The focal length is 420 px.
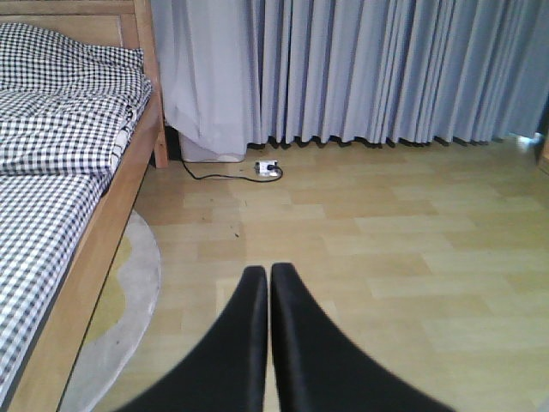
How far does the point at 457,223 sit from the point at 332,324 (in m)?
1.882

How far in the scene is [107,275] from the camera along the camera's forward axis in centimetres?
116.7

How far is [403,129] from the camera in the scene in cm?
240.8

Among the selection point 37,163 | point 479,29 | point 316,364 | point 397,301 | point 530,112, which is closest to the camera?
point 316,364

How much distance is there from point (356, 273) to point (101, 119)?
3.206ft

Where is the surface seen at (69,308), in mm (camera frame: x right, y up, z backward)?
(-409, -253, -894)

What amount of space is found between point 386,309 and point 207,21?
1451mm

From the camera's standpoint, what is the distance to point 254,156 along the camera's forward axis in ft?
7.607

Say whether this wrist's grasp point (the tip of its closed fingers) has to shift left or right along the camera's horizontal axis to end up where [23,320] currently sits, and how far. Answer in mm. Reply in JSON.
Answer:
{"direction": "left", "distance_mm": 409}

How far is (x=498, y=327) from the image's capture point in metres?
1.304

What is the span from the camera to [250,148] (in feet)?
7.902

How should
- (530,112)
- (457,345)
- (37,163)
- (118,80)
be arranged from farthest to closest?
(530,112)
(118,80)
(457,345)
(37,163)

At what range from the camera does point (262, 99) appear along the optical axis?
2240 millimetres

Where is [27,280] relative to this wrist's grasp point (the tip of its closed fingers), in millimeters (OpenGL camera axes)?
(-430, -139, -656)

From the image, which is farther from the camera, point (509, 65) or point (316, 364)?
point (509, 65)

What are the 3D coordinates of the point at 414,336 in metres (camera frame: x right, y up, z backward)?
(0.443, -0.443, -1.266)

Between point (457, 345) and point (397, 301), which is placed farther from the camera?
point (397, 301)

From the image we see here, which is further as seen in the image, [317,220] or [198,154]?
[198,154]

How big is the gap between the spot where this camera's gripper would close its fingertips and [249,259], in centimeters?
146.2

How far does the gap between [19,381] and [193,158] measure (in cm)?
160.3

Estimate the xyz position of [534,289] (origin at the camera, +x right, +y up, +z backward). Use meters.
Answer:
(0.913, -0.347, -1.450)

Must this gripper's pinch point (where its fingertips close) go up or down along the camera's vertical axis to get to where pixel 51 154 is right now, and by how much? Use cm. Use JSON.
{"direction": "up", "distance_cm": 11.4}

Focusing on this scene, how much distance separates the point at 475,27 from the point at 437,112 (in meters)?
0.452

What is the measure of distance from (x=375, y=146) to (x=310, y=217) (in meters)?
0.874

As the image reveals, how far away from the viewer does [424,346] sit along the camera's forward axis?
48.71 inches

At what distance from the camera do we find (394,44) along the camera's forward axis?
2171 millimetres

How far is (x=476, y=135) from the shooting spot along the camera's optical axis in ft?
8.060
